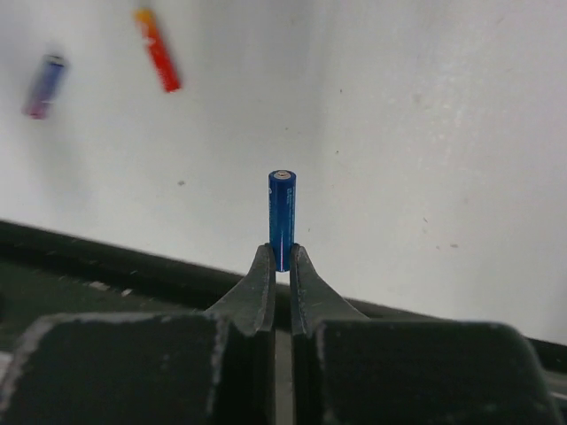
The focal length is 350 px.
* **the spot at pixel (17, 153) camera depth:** 10 in
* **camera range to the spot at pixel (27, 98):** 9 in
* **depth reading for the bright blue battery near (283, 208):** 6 in
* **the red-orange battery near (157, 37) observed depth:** 7 in
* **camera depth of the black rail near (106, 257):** 11 in
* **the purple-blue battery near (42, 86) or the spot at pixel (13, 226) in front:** the purple-blue battery near (42, 86)
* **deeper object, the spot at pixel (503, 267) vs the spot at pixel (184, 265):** the spot at pixel (184, 265)
